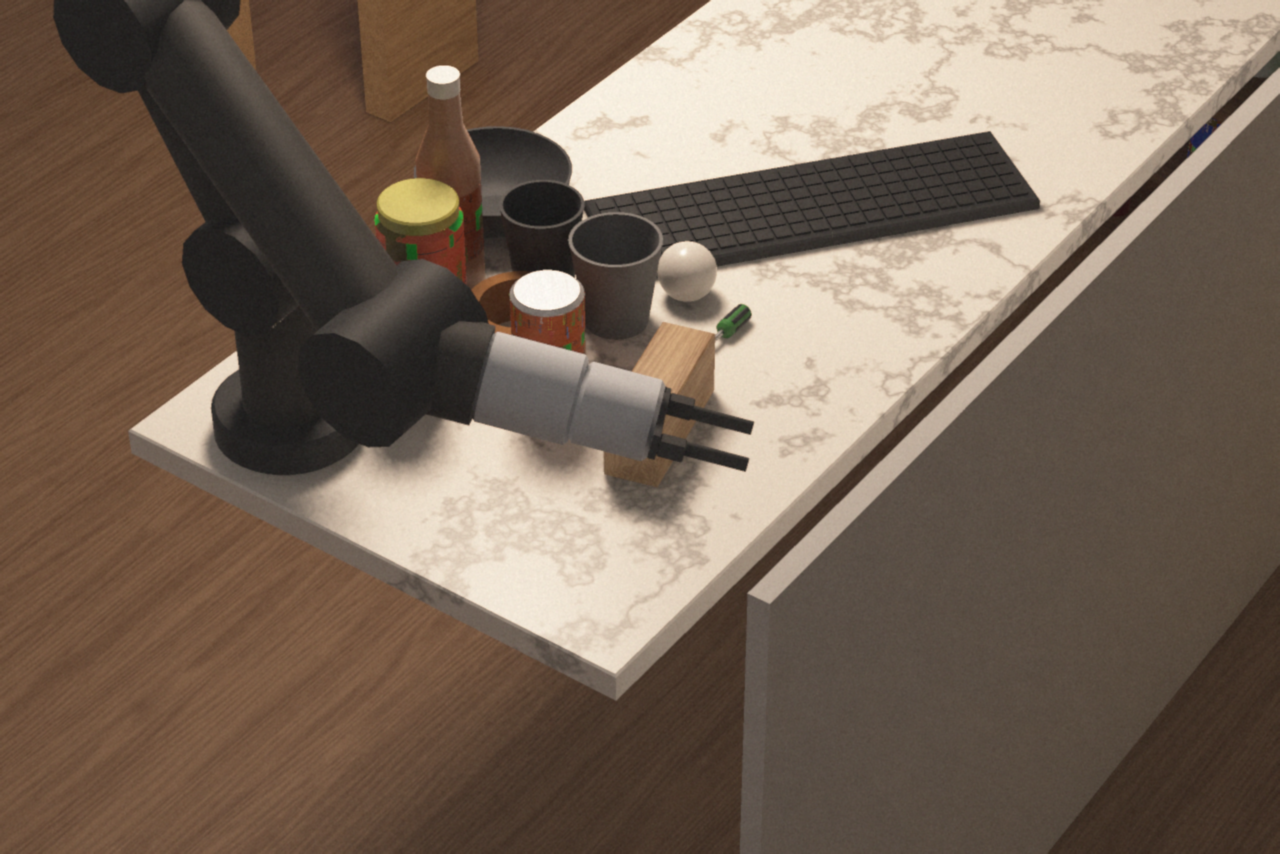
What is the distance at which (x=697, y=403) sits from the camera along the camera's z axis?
2.493m

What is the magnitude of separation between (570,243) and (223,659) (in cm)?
84.0

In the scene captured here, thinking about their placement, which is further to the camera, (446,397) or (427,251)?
(427,251)

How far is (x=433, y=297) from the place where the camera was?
2.150 m

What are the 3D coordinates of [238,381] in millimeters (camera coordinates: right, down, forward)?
(-360, -41, 2494)

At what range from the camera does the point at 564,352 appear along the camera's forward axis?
2.159m

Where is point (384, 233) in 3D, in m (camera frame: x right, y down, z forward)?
(-0.231, -0.175, 2.514)

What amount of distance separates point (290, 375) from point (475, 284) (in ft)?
0.969

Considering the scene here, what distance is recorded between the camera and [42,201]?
3856 mm

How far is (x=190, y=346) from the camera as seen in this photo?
360.0cm

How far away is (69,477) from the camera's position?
3398 millimetres

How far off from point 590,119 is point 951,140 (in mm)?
375

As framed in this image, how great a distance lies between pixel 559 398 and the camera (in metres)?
2.136

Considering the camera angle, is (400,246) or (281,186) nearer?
(281,186)

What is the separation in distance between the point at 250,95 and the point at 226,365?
41.5cm

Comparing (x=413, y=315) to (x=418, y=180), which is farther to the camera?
(x=418, y=180)

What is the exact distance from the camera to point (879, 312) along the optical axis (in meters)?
2.630
